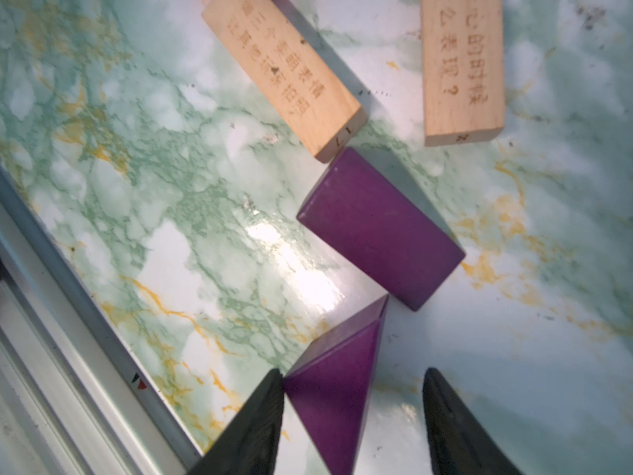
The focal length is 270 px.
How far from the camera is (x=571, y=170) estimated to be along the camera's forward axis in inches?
3.29

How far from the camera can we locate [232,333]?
0.430 ft

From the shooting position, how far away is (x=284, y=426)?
0.12 metres

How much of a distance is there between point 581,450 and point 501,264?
0.07 metres

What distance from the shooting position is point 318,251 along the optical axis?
115 mm

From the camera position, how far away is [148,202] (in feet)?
0.47

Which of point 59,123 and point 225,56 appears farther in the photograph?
point 59,123

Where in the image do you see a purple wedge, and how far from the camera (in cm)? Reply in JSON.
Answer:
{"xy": [332, 394], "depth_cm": 8.7}

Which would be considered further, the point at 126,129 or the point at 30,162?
the point at 30,162

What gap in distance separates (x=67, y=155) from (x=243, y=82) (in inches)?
4.45

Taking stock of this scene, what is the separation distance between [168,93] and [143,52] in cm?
2.6

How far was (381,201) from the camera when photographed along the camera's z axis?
9.1 cm

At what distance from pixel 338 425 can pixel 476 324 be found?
61mm

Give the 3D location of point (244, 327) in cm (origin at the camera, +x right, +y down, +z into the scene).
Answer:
(-3.2, 3.9, 12.9)

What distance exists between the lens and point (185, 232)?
0.453 feet

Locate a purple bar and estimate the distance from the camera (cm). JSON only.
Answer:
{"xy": [379, 233], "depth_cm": 9.4}

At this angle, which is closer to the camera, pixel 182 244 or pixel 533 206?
pixel 533 206

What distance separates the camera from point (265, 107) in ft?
0.40

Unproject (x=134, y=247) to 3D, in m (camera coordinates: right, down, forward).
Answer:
(-0.092, 0.004, 0.148)
